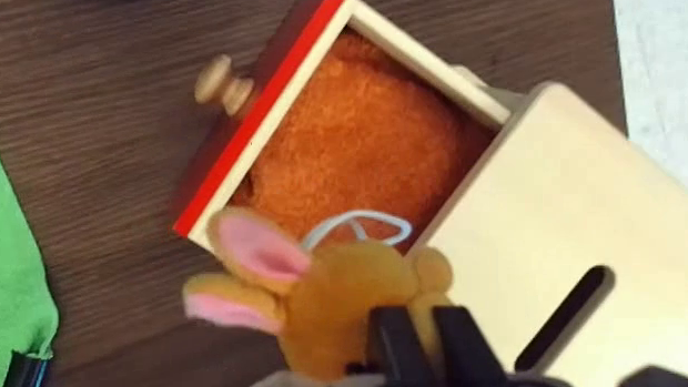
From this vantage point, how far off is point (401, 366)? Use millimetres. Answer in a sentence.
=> From the lens, point (401, 366) is about 141 millimetres away.
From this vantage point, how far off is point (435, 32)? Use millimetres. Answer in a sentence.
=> From the lens, point (435, 32) is about 420 millimetres away.
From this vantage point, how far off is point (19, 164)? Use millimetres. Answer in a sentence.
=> From the lens, point (19, 164) is about 386 millimetres away.
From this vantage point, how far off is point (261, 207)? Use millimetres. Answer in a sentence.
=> From the lens, point (261, 207) is about 343 millimetres away.
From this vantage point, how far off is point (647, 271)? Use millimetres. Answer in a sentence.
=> From the lens, point (647, 271) is about 352 millimetres away.
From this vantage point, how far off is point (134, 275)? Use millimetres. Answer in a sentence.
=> From the lens, point (134, 275) is about 412 millimetres away.
